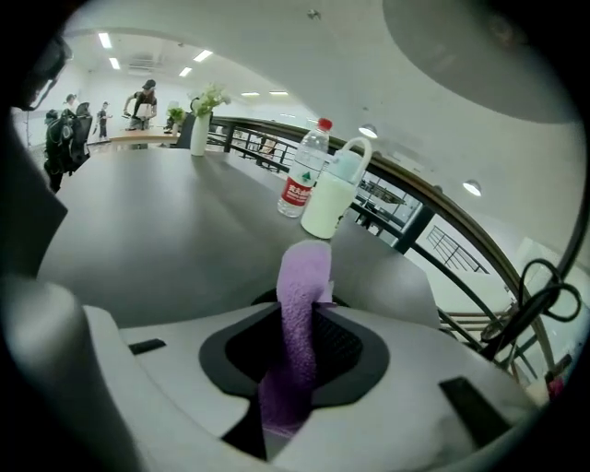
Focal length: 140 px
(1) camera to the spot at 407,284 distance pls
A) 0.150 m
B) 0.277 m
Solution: B
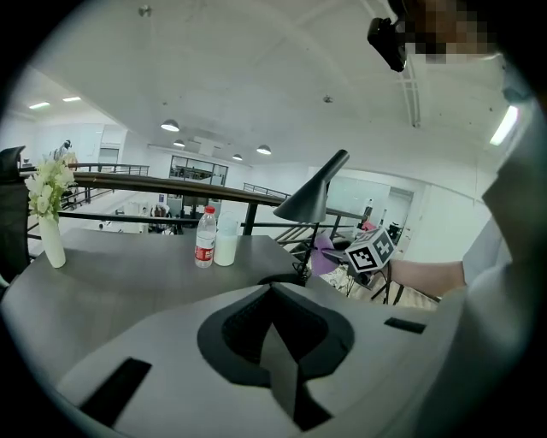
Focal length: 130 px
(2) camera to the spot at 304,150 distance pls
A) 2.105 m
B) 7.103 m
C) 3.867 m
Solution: C
